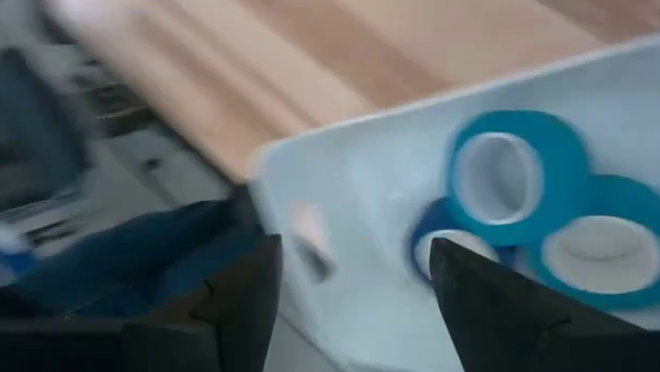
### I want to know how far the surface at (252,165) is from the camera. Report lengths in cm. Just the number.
30.3

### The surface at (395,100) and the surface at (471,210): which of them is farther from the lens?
surface at (395,100)

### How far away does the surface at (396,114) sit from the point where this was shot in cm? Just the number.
21.5

